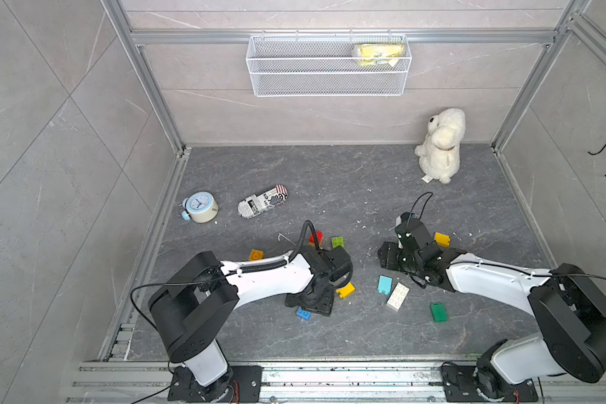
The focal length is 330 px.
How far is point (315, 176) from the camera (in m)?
1.144
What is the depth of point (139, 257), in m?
1.010
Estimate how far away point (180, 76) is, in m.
1.048
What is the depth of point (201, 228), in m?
1.012
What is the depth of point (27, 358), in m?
0.643
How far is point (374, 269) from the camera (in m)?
0.931
